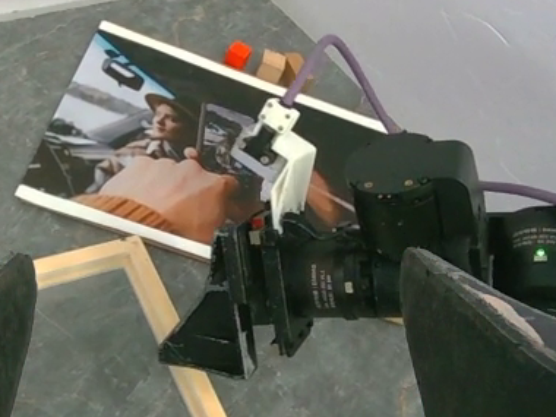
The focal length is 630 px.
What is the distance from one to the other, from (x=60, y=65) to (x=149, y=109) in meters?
0.115

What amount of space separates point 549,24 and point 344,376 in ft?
1.502

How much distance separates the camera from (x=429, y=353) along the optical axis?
133 mm

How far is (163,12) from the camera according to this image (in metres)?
0.830

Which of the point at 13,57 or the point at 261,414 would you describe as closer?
the point at 261,414

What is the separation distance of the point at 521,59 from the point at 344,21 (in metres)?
0.263

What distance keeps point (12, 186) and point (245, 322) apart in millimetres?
300

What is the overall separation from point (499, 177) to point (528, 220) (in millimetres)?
474

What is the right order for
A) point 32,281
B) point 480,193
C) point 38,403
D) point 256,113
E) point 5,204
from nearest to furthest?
point 32,281 → point 480,193 → point 38,403 → point 5,204 → point 256,113

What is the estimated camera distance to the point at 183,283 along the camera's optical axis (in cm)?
59.6

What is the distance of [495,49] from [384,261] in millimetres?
491

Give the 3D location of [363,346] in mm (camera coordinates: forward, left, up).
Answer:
(634, -82, -134)

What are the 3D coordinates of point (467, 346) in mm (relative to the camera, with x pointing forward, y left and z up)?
(112, -32, -24)

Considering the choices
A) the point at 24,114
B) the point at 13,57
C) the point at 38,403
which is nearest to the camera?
the point at 38,403

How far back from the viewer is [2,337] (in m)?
0.123

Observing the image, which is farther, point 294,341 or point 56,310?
point 56,310

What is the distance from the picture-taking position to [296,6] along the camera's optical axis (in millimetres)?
972

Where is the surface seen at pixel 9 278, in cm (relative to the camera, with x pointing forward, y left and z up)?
(12.7, 5.6, -1.5)

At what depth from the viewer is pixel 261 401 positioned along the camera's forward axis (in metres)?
0.555

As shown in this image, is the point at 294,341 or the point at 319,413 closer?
the point at 294,341

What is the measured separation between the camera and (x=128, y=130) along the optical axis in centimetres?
67.5

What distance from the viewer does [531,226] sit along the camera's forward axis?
385mm

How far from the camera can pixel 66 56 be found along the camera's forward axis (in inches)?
28.03
